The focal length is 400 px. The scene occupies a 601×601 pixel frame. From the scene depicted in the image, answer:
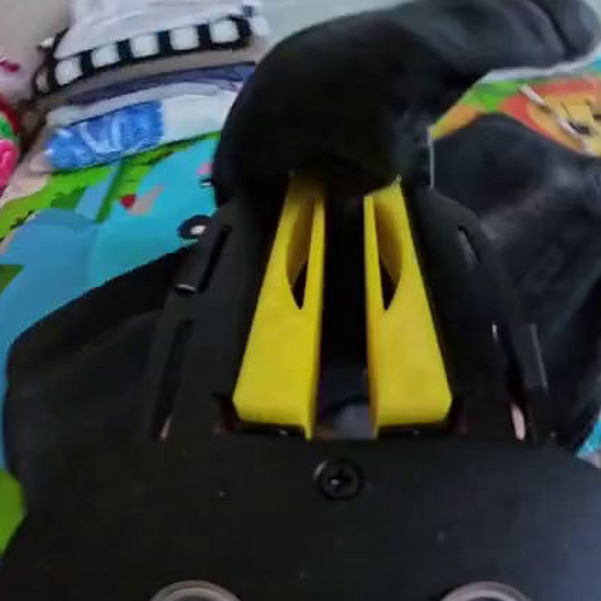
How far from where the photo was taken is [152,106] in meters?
0.676

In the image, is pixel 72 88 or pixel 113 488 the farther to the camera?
pixel 72 88

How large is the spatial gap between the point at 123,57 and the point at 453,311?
754 millimetres

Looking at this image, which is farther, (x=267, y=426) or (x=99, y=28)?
(x=99, y=28)

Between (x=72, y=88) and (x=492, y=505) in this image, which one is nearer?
(x=492, y=505)

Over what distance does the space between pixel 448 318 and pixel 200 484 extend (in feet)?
0.177

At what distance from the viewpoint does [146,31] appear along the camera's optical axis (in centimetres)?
58.2

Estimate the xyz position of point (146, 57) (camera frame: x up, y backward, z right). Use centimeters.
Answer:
(41.9, -61.2, -30.1)

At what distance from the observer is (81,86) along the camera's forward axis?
24.24 inches

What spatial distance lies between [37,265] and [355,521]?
616 millimetres

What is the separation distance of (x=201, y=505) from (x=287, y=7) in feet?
3.788

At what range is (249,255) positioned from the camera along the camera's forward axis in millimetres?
93

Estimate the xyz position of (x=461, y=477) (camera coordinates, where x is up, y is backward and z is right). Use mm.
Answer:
(-27, -55, 22)

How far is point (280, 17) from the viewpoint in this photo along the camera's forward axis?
0.900 m

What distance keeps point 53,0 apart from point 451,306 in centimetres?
121.7

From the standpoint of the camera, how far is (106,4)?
68.4 cm

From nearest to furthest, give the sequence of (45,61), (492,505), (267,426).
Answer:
(492,505)
(267,426)
(45,61)

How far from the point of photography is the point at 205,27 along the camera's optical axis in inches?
24.00

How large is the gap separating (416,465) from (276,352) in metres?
0.033

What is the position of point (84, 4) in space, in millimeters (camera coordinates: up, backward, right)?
(627, -682, -542)

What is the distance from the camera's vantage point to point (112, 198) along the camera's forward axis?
62.7 centimetres

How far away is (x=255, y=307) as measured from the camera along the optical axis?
0.280 feet

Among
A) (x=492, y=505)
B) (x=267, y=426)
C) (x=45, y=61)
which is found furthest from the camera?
(x=45, y=61)
